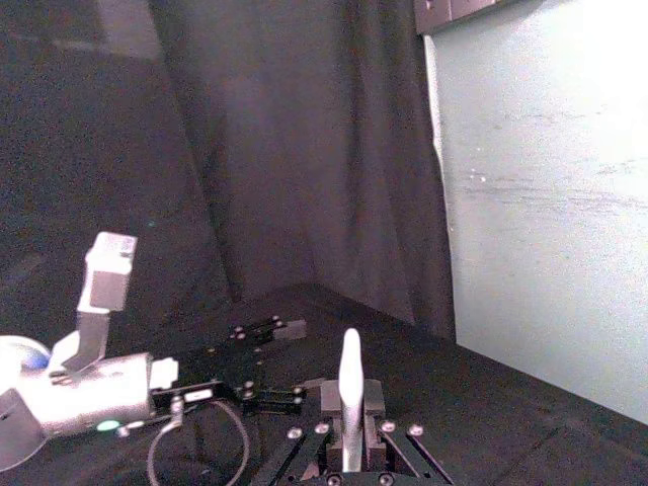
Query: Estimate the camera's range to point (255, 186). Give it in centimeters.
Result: Roughly 80.0 cm from the viewpoint.
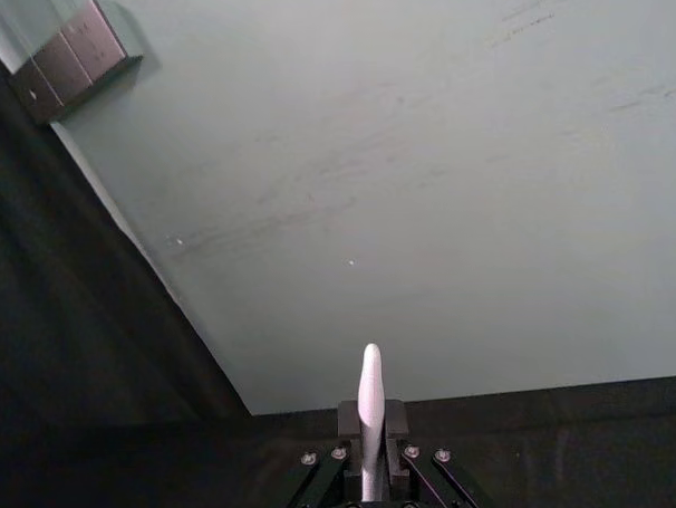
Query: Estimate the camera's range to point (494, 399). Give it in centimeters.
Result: Roughly 38.4 cm from the viewpoint.
